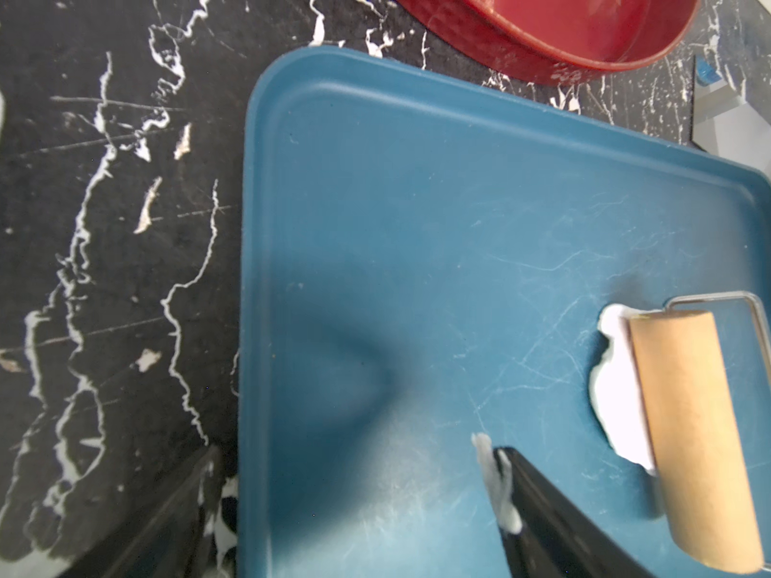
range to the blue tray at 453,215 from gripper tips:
9.9 centimeters.
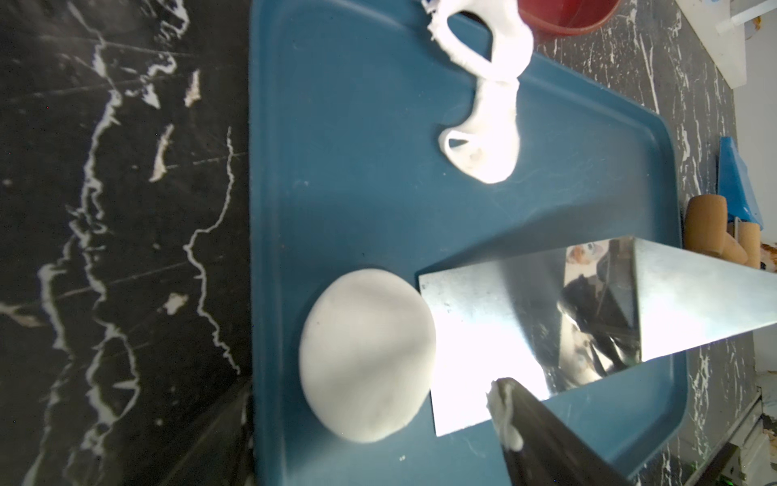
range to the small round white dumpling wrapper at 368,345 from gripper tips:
1.7 centimeters.
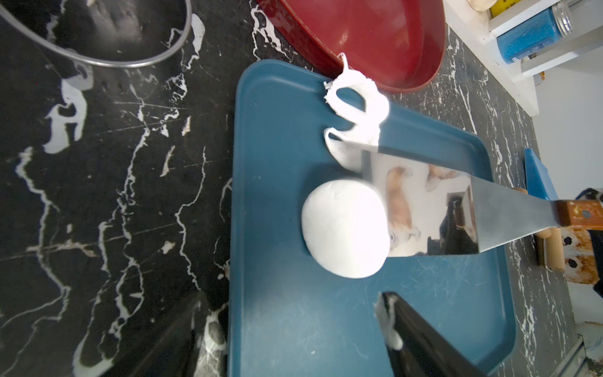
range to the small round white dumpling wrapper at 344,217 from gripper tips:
6.5 centimeters.
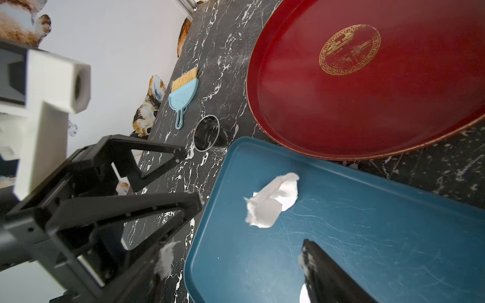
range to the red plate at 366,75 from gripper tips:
25.7 centimeters.
